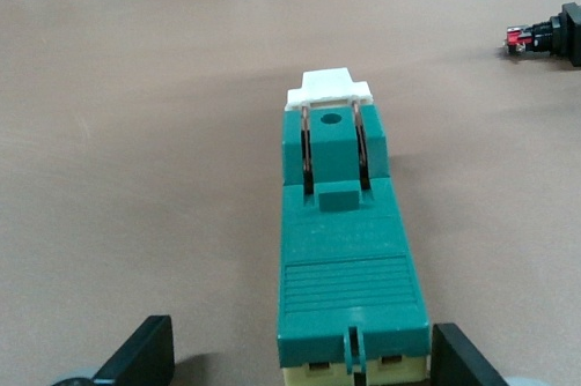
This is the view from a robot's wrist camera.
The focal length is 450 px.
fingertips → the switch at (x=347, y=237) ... 4.5 cm
